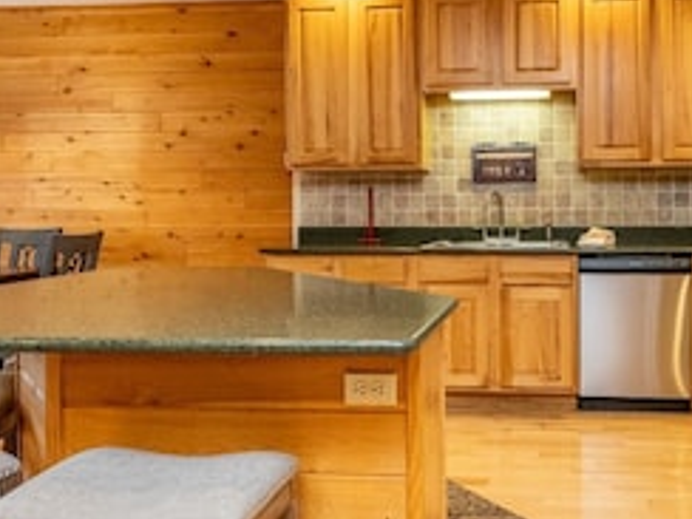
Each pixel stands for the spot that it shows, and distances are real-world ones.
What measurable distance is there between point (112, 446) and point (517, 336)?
8.70 feet

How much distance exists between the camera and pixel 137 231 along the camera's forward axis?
18.4 ft

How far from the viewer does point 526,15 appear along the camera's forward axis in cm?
401

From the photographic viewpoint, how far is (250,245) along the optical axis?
17.7 ft

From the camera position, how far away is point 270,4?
5202 mm

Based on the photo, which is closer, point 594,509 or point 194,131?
point 594,509

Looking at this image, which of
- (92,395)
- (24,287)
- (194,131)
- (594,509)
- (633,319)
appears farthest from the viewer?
(194,131)

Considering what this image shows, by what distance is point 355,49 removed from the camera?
171 inches

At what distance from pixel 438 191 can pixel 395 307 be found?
3.05 meters

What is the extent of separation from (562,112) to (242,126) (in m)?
2.23

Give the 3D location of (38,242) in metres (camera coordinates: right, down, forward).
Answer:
(-1.73, -0.12, 4.82)

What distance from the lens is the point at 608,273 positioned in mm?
3748

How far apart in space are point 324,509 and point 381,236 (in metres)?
3.22

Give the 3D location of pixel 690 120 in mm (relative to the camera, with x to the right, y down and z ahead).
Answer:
(1918, -773, 3788)

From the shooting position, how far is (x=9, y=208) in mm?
5878

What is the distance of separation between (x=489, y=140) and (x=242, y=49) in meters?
1.89

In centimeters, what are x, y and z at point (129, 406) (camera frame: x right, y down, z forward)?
(-43, 30, 169)

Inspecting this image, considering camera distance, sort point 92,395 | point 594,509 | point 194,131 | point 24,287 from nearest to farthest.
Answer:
point 92,395
point 24,287
point 594,509
point 194,131

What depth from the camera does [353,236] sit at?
4784 millimetres

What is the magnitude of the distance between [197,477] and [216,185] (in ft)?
13.7

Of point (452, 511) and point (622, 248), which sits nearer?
point (452, 511)

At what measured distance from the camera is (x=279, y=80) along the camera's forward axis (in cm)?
521

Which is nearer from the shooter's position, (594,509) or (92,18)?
(594,509)
